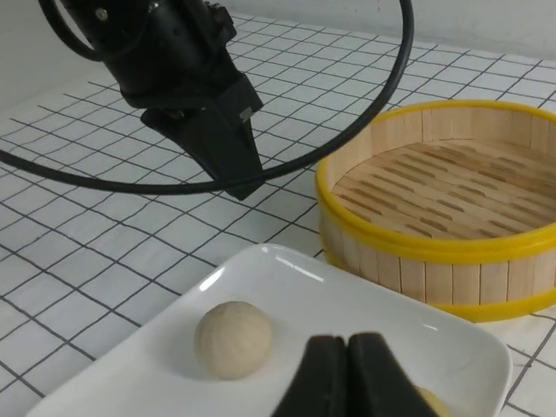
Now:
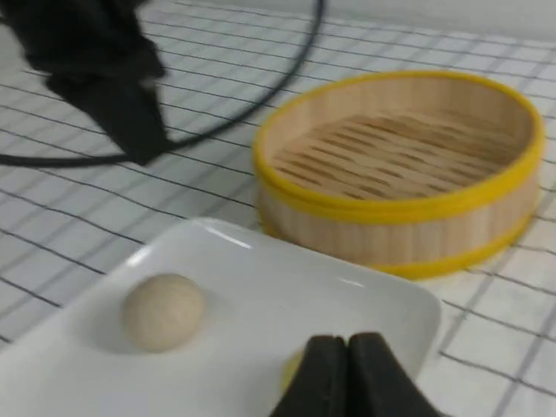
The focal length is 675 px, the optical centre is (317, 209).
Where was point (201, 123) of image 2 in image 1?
[266, 143]
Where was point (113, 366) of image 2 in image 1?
[189, 388]
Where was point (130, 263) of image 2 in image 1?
[203, 286]
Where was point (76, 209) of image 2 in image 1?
[148, 226]
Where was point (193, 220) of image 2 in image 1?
[262, 246]
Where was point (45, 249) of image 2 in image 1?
[122, 266]
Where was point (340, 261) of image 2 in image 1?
[405, 296]
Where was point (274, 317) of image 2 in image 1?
hidden
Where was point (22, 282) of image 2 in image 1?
[102, 298]
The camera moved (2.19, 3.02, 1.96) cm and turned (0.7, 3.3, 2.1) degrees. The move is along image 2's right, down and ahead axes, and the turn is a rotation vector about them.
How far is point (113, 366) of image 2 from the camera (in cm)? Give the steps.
Match in image 1: (189, 388)
Lens distortion: small
Corrected for the turn = (189, 388) rotated by (-0.7, -3.3, -2.1) degrees = (155, 405)
Shift in x = 155 - 113 = 42 px
Pixels from centre = 155 - 317 = -162 px
Depth = (focal length · move right - pixels from centre · move ahead) / shift = (675 · 2.19 - (-162) · 1.96) / 42 = (1478.25 - (-317.52)) / 42 = 1795.77 / 42 = 42.8 cm
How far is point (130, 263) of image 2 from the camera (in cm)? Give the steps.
Match in image 1: (203, 286)
Lens distortion: small
Corrected for the turn = (203, 286) rotated by (-0.7, -3.3, -2.1) degrees = (165, 300)
Shift in y = 300 - 263 = 37 px
Pixels from centre = 300 - 209 = 91 px
Depth = (focal length · move down - pixels from centre · move ahead) / shift = (675 · 3.02 - 91 · 1.96) / 37 = (2038.5 - 178.36) / 37 = 1860.14 / 37 = 50.3 cm
